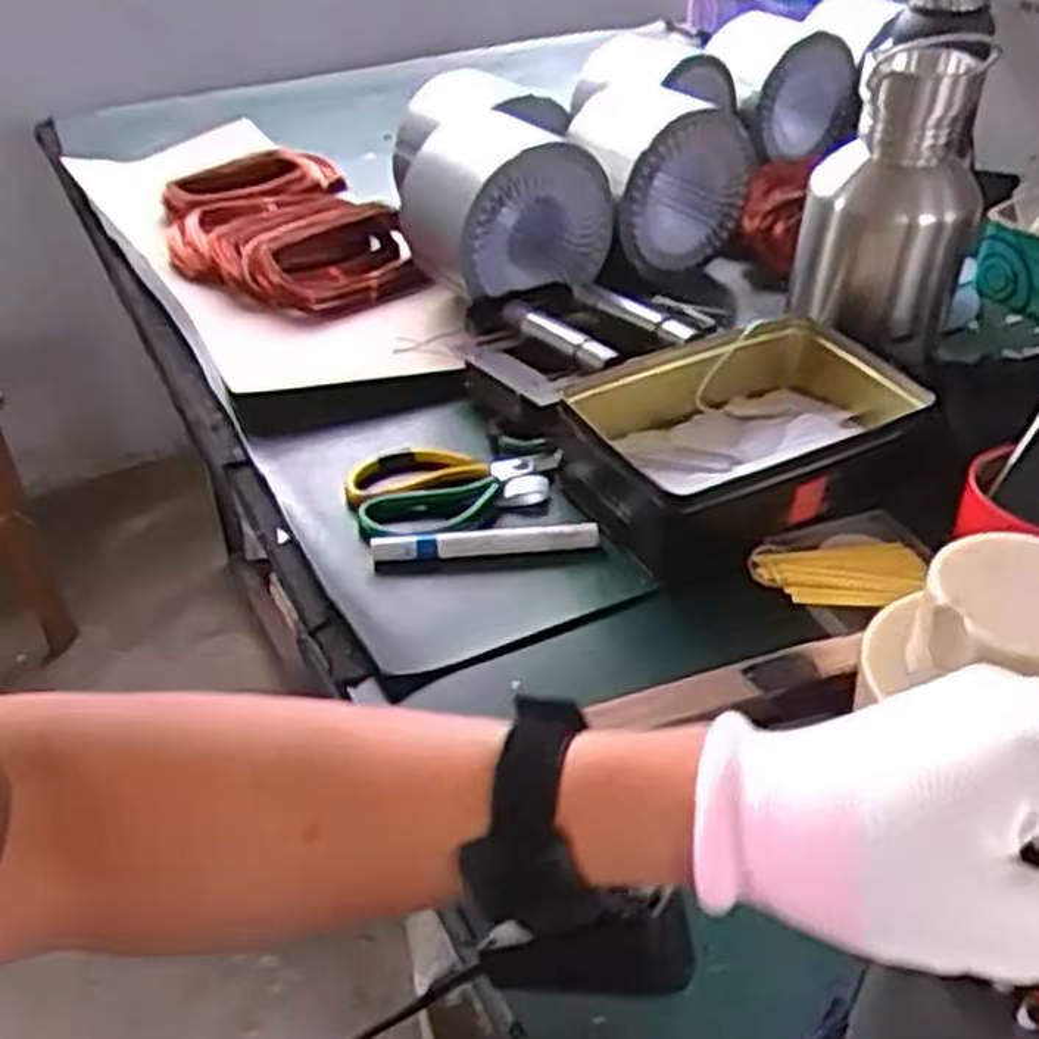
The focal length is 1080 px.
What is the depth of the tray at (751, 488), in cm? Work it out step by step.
Edge pixels: (581, 508), (907, 374)
Actual size: about 23.7 cm
Apparent size = sqrt((907 - 581)^2 + (508 - 374)^2) = 352 px
Distance from the camera = focal length * actual size / apparent size = 1080 * 23.7 / 352 = 72.7 cm
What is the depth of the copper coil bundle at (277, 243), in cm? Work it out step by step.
Edge pixels: (163, 232), (400, 232)
Actual size: about 24.0 cm
Apparent size = 400 - 163 = 237 px
Distance from the camera = focal length * actual size / apparent size = 1080 * 24.0 / 237 = 109.4 cm
